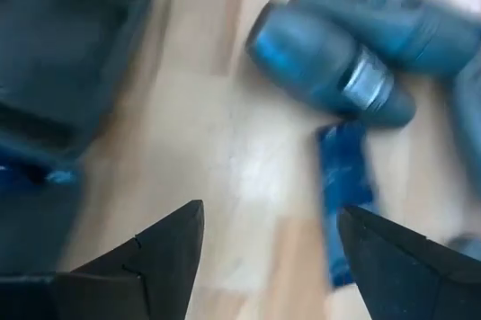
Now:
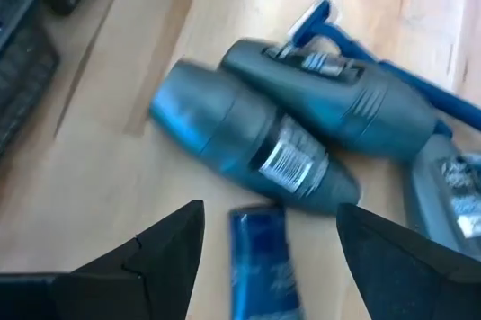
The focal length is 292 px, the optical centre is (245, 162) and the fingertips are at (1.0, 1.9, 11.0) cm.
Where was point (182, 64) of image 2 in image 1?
[274, 5]
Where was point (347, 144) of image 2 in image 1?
[405, 67]
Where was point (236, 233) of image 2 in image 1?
[323, 148]
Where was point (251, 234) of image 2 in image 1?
[336, 147]
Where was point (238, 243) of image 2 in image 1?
[326, 156]
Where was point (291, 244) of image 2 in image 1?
[366, 157]
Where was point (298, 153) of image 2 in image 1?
[372, 74]
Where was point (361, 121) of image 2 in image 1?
[420, 44]
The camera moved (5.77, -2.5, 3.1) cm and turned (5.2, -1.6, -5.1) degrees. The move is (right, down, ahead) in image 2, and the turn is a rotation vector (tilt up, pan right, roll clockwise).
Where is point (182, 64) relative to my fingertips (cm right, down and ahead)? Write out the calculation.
In image 1: (274, 5)
Lens distortion: small
Corrected for the turn = (274, 5) rotated by (-5.2, 1.6, 5.1) degrees = (293, 40)
Disparity in x = 293 - 182 = 111 px
Pixels from centre = 293 - 245 = 48 px
Depth = (focal length * move right - pixels from centre * move ahead) / disparity = (292 * 5.77 - 48 * 3.1) / 111 = (1684.84 - 148.8) / 111 = 1536.04 / 111 = 13.8 cm
Right of the camera = (x - centre x) * depth / focal length = (182 - 245) * 13.8 / 292 = -3.0 cm
Down from the camera = (y - centre y) * depth / focal length = (64 - 162) * 13.8 / 292 = -4.6 cm
From the fingertips = (right, down, depth) - fingertips = (-3.0, -4.6, 13.8) - (1.0, 1.9, 11.0) = (-4.0, -6.5, 2.8) cm
Between the fingers? no
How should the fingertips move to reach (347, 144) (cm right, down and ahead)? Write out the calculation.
In image 1: (405, 67)
Lens distortion: small
Corrected for the turn = (405, 67) rotated by (-5.2, 1.6, 5.1) degrees = (419, 109)
Disparity in x = 419 - 347 = 72 px
Pixels from centre = 419 - 245 = 174 px
Depth = (focal length * move right - pixels from centre * move ahead) / disparity = (292 * 5.77 - 174 * 3.1) / 72 = (1684.84 - 539.4) / 72 = 1145.44 / 72 = 15.9 cm
Right of the camera = (x - centre x) * depth / focal length = (347 - 245) * 15.9 / 292 = 5.6 cm
Down from the camera = (y - centre y) * depth / focal length = (144 - 162) * 15.9 / 292 = -1.0 cm
From the fingertips = (right, down, depth) - fingertips = (5.6, -1.0, 15.9) - (1.0, 1.9, 11.0) = (4.6, -2.9, 4.9) cm
Between the fingers? no
